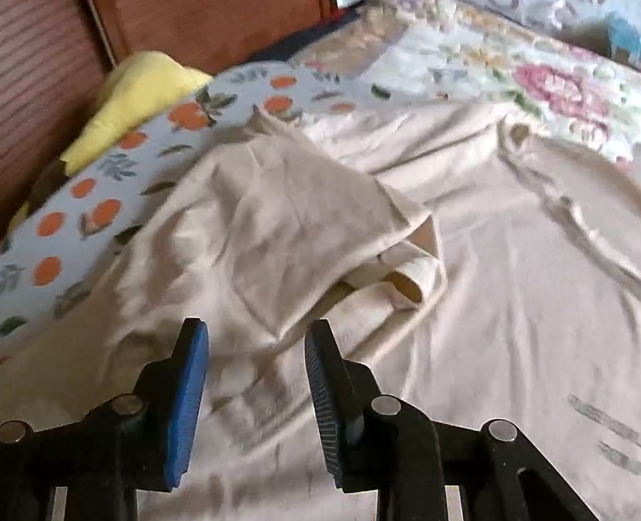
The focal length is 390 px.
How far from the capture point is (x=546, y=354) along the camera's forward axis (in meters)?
0.10

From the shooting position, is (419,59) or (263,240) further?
(419,59)

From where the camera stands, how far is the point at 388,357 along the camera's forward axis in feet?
0.36

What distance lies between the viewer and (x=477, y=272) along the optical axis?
0.406ft

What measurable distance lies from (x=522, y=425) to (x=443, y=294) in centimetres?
4.8

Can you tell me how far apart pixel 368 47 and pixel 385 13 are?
0.26 metres

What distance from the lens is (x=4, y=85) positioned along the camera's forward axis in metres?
0.42

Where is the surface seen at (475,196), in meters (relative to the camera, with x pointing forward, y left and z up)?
(0.145, -0.061, 0.023)

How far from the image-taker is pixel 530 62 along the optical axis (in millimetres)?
783

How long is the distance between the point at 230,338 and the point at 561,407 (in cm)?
10.1

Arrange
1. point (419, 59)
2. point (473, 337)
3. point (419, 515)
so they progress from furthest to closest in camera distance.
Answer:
1. point (419, 59)
2. point (473, 337)
3. point (419, 515)

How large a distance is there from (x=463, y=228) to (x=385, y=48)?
764 mm

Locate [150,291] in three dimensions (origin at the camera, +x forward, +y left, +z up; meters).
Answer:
(0.128, 0.058, -0.011)

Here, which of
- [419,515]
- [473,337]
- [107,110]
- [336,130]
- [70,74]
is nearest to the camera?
[419,515]

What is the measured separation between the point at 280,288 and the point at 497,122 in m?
0.14

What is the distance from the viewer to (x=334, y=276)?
0.414ft

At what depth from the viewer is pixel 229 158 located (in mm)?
167

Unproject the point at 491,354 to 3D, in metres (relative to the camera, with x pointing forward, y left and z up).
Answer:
(0.106, -0.050, -0.027)

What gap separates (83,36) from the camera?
1.646 feet

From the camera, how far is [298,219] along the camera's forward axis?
14.4 cm

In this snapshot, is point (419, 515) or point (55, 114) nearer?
point (419, 515)

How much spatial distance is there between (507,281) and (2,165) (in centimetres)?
69.1

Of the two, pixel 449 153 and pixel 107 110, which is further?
pixel 107 110
